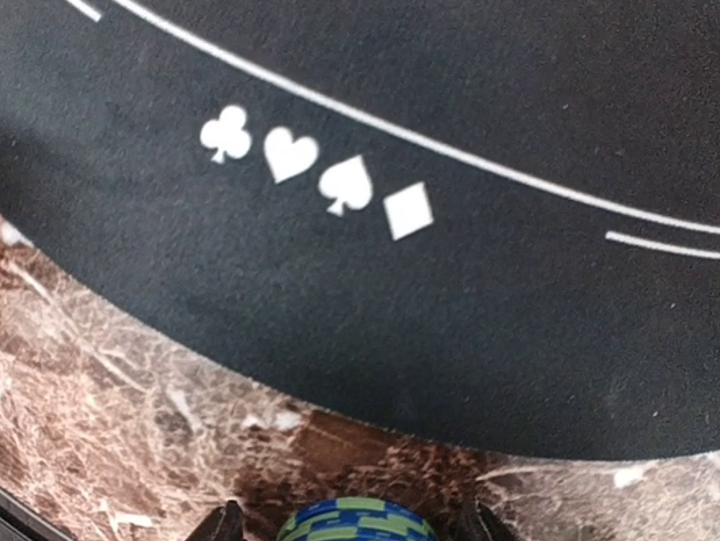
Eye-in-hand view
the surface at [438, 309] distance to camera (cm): 7.8
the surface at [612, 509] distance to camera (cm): 9.0
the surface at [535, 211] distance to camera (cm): 7.3
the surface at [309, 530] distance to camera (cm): 8.5
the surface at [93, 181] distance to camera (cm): 7.6
